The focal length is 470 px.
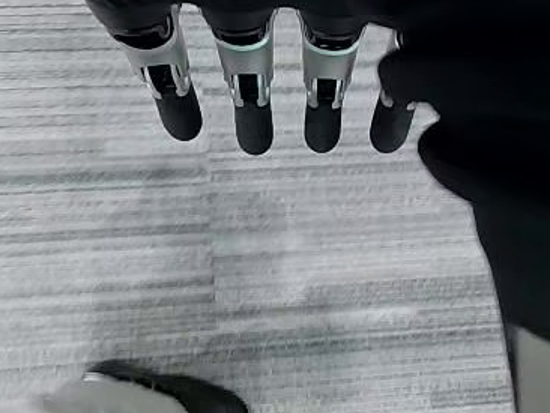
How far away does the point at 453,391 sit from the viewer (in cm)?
52.3

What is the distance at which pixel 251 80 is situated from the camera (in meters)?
0.170

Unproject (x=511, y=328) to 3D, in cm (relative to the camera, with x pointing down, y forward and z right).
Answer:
(1.9, 7.0, 3.6)

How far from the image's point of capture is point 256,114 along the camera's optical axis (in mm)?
190

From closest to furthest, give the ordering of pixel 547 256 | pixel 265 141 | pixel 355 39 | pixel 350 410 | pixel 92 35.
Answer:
pixel 547 256
pixel 355 39
pixel 265 141
pixel 350 410
pixel 92 35

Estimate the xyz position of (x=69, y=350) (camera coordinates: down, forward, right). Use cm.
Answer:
(16.0, 51.8, -22.7)

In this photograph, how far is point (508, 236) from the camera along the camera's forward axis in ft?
0.207

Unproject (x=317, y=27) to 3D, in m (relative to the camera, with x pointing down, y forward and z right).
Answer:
(-0.052, 0.142, 0.013)

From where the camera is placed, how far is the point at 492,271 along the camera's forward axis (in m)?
0.070

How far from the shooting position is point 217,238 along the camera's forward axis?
1.781 ft

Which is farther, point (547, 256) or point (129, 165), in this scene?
point (129, 165)

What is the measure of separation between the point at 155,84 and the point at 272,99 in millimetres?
422

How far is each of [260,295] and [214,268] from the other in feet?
0.203

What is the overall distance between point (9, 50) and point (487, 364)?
66.4cm

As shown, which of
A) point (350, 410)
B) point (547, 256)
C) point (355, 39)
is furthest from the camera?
point (350, 410)

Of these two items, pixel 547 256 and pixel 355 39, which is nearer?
pixel 547 256

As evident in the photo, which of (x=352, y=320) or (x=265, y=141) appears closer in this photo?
(x=265, y=141)

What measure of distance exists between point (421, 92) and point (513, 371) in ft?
0.153

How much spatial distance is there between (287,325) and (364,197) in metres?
0.174

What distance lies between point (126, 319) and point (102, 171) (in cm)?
17.1

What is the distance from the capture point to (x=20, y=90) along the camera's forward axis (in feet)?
1.844

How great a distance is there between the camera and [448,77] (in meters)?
0.063

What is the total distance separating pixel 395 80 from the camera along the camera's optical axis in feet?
0.236
